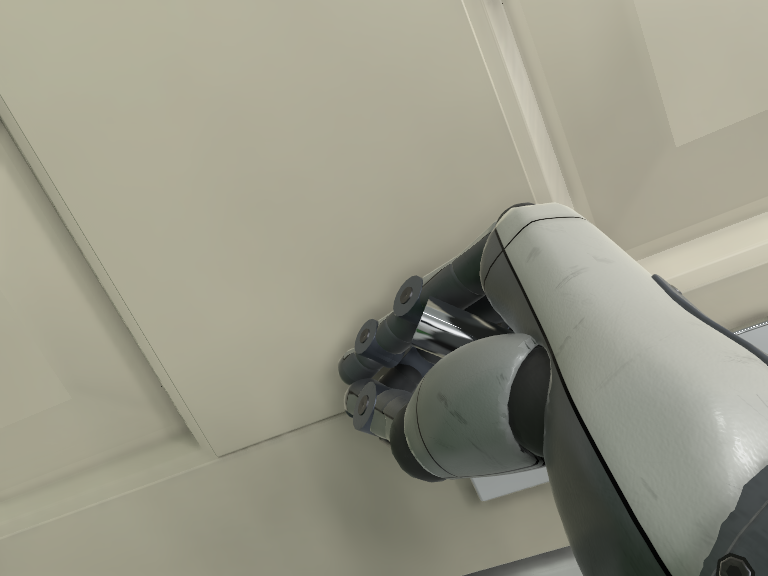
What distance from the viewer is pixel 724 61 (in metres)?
0.178

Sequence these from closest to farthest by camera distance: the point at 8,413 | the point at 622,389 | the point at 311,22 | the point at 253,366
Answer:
1. the point at 622,389
2. the point at 311,22
3. the point at 253,366
4. the point at 8,413

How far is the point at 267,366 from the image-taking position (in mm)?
224

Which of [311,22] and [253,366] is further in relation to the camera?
[253,366]

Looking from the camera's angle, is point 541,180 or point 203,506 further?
point 203,506

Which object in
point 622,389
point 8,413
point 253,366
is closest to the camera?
point 622,389

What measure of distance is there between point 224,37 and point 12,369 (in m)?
0.187

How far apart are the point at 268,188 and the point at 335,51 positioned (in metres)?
0.058

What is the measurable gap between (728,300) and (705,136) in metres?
0.065

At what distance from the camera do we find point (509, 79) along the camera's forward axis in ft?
0.607

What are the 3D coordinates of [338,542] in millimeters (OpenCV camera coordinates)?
(-23, 127, 248)

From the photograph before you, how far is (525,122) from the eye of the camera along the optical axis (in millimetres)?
189

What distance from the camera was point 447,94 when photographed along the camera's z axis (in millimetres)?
186

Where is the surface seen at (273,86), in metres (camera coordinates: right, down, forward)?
(-0.042, -0.077, 0.190)

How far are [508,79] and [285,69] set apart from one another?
0.084 m

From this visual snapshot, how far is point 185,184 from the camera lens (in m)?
0.204

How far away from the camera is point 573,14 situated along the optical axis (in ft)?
0.597

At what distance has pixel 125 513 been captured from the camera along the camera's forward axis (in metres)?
0.254

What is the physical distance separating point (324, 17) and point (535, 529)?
0.786 ft

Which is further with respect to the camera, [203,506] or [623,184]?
[203,506]

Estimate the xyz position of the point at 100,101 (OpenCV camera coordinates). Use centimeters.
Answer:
(-11.2, -7.4, 19.7)

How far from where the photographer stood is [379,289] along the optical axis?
0.209m

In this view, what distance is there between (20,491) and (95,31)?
9.48 inches
